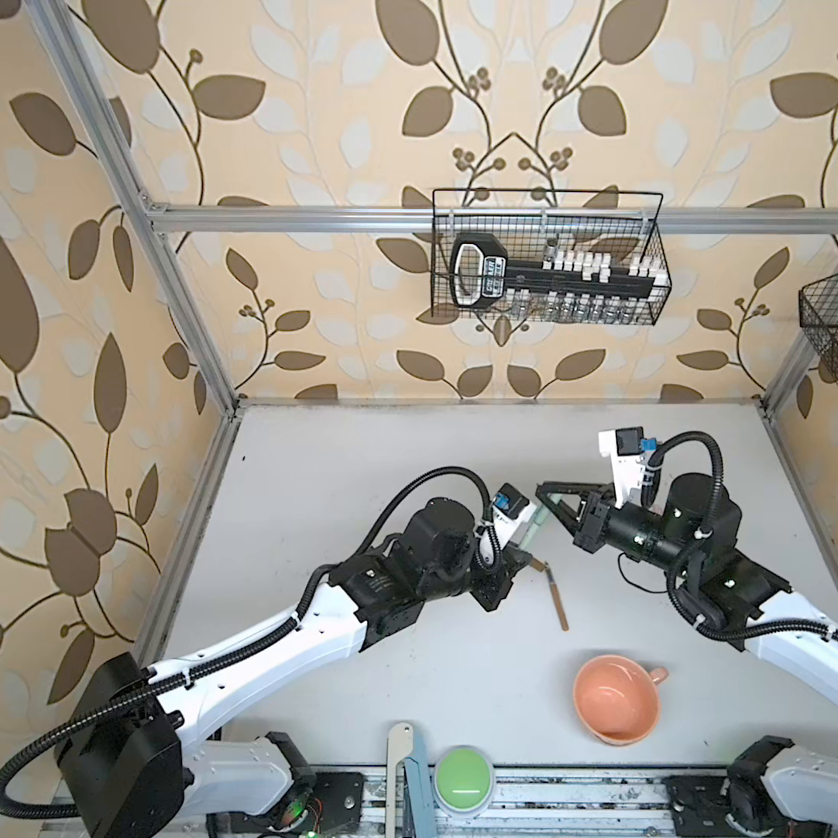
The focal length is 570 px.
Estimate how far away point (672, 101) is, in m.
0.809
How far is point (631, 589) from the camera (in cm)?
67.7
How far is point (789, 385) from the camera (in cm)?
118.7
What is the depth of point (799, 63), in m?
0.773
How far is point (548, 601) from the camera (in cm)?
93.9
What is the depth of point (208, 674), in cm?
45.2
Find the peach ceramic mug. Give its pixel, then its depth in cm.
(619, 697), 83.2 cm
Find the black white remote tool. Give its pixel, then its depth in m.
(481, 272), 0.844 m
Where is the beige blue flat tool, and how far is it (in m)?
(407, 762), 0.758 m
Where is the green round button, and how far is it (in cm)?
(465, 779), 75.3 cm
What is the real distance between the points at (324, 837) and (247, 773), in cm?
22.2
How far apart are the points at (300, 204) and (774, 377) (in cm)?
98.6
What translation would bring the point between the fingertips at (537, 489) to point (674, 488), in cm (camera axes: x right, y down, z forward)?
12.2, -0.8, -14.1
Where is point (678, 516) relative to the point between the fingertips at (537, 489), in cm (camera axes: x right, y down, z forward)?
12.0, 2.0, -15.9
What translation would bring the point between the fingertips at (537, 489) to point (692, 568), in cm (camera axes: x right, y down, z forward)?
14.0, 7.4, -14.2
